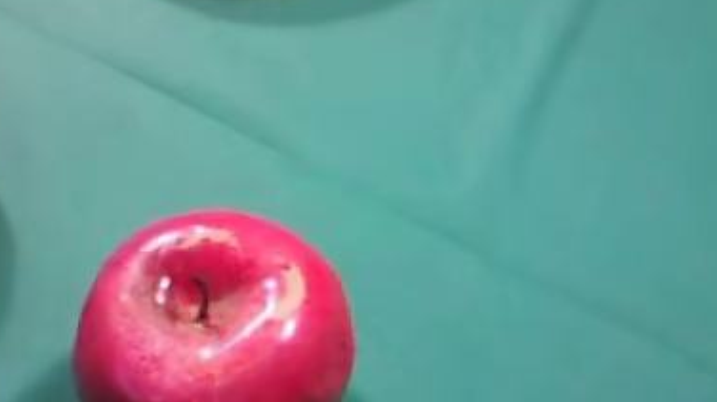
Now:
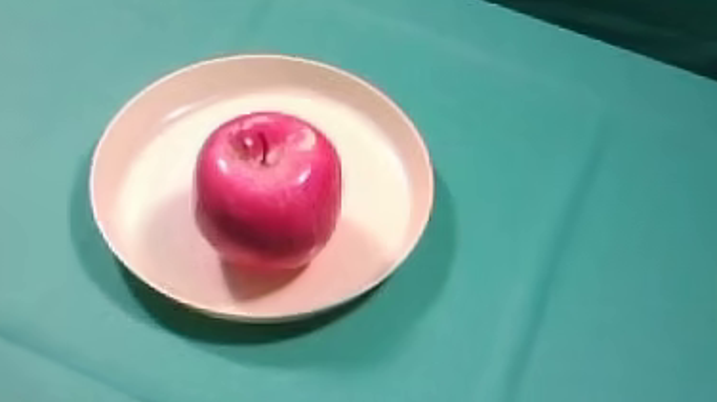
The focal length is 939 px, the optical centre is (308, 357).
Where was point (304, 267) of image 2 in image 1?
out of view
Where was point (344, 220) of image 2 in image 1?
out of view
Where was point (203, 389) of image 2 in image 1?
[153, 40]
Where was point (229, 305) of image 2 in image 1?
out of view
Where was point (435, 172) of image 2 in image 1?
out of view
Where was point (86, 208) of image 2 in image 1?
out of view
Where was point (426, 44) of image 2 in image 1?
out of view
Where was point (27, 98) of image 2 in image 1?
out of view
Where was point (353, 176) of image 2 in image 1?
out of view
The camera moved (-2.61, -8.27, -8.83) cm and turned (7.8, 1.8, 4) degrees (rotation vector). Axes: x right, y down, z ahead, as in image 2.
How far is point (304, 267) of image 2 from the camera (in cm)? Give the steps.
Match in image 1: out of view, so can't triangulate
Estimated depth ≈ 49.5 cm
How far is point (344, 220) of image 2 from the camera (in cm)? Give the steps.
Match in image 1: out of view, so can't triangulate
Estimated depth ≈ 51.4 cm
